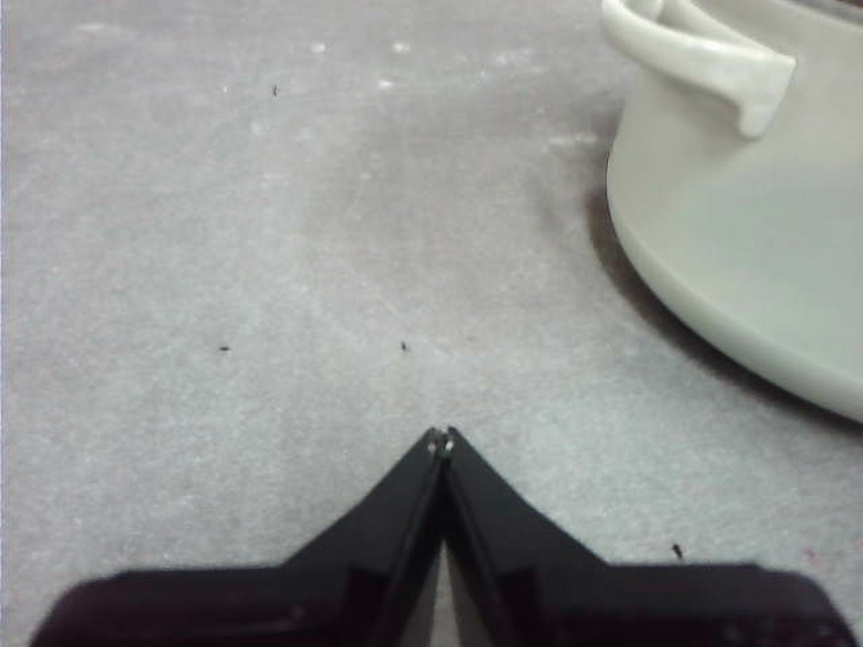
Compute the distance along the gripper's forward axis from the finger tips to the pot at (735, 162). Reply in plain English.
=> Close to 85 mm.
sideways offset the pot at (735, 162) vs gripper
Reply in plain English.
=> 93 mm right, approximately.
